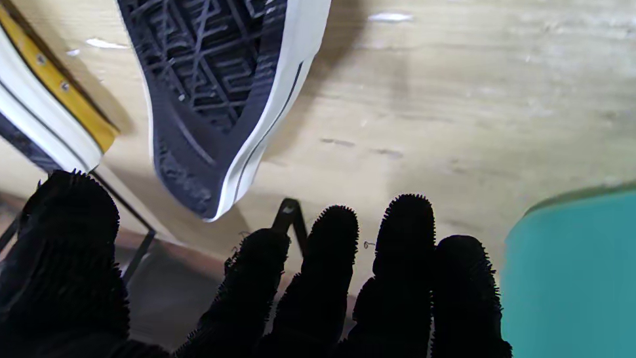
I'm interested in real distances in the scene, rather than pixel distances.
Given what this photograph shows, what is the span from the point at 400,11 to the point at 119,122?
0.820 ft

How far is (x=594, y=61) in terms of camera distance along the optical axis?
14.9 cm

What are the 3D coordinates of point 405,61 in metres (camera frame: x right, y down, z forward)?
(0.039, -0.054, 0.170)

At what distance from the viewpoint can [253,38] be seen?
11.0cm

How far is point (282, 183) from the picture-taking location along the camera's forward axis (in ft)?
0.96

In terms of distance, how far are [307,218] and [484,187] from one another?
15.1cm

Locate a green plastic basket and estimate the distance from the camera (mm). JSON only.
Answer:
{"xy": [606, 291], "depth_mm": 173}

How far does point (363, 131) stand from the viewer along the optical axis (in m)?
0.22

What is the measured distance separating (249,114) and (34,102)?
191 millimetres

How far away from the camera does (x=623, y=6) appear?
131 mm

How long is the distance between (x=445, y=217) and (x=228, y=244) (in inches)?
11.76

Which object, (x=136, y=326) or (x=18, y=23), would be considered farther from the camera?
(x=136, y=326)

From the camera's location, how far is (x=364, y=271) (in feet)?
1.22

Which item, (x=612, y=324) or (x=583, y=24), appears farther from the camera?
(x=612, y=324)

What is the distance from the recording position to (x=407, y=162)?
22.9 cm

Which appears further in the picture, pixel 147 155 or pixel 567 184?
pixel 147 155

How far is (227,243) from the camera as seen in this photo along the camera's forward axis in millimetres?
468

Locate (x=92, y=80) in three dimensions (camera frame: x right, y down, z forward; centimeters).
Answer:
(-17.1, -7.5, 25.1)
